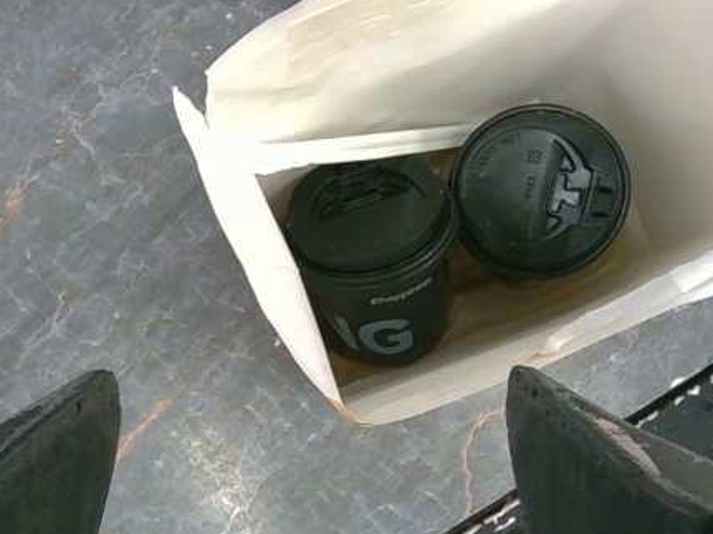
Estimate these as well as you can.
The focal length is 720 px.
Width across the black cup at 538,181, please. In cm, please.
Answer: 8.2
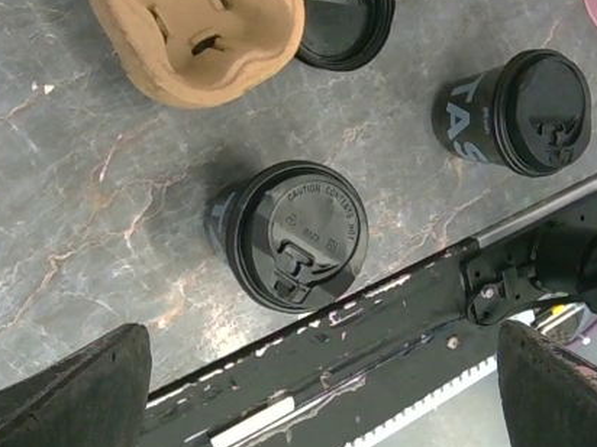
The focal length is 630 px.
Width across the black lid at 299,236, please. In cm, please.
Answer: 8.4
